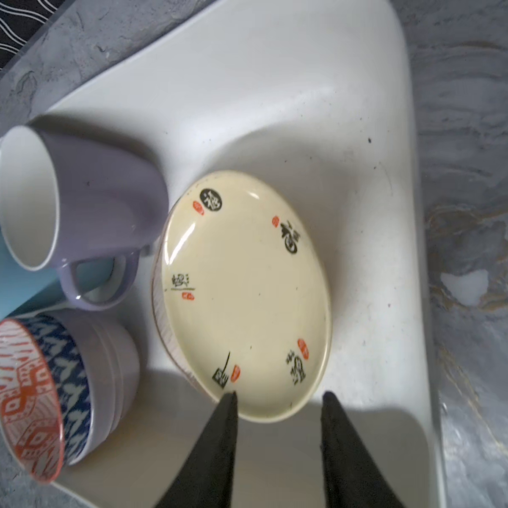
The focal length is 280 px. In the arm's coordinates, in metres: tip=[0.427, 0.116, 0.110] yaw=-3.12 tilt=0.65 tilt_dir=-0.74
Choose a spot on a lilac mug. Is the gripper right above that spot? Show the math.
Lilac mug: at (82, 196)
Going straight down, the gripper lands at: (332, 345)
Offset right in the image ≈ -0.150 m
Offset up in the image ≈ 0.077 m
Image right, in the arm's axes = (cos(yaw), sin(yaw)) = (cos(-3.12), sin(-3.12)) = (-1.000, -0.022)
Image up, in the arm's axes = (-sin(yaw), cos(yaw)) = (0.022, -1.000)
Move = offset right * image right + offset up * image up = -0.150 * (-1.000, -0.022) + 0.077 * (0.022, -1.000) = (0.152, -0.074) m
Target = tip + move = (0.427, 0.116) + (0.152, -0.074) = (0.579, 0.042) m
Length of the move = sqrt(0.152^2 + (-0.074)^2) = 0.169 m
Lined up (within 0.02 m)? 0.169 >= 0.02, so no
